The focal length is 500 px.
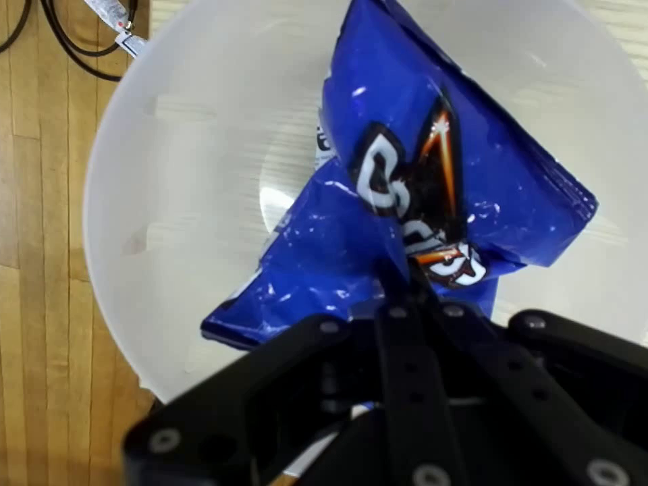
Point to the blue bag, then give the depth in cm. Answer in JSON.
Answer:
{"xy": [395, 185], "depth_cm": 14.1}

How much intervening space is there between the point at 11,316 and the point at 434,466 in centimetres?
142.4

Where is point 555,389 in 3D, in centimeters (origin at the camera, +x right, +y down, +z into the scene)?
(4.2, 2.7, 9.2)

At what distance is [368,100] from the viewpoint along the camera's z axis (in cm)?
13.6

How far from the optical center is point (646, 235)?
192 mm

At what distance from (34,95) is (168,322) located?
3.404 feet

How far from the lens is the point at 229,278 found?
0.244 meters

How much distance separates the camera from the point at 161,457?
0.268 feet

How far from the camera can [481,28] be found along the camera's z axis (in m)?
0.224

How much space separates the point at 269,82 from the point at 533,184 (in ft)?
0.409

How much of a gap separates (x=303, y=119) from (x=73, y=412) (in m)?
1.404

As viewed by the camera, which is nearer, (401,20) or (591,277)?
(401,20)

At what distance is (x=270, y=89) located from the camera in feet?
0.723

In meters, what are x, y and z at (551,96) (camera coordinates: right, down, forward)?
(0.097, -0.063, 0.214)

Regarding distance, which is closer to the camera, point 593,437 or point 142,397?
point 593,437

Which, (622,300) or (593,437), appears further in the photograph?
(622,300)

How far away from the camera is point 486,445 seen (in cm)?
8.7

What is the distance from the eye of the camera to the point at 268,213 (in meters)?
0.251
